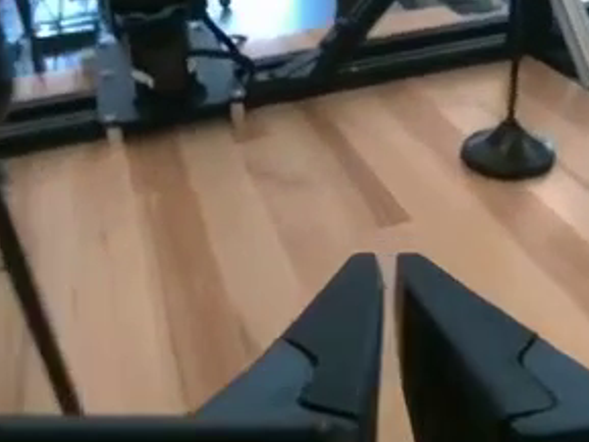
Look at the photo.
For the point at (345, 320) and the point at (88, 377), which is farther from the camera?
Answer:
point at (88, 377)
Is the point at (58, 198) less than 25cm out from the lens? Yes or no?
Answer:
no
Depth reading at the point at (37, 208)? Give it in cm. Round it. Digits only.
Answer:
52
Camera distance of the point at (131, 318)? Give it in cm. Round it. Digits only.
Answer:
40
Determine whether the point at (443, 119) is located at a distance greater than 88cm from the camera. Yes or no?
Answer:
no
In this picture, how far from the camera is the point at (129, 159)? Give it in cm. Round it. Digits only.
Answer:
57
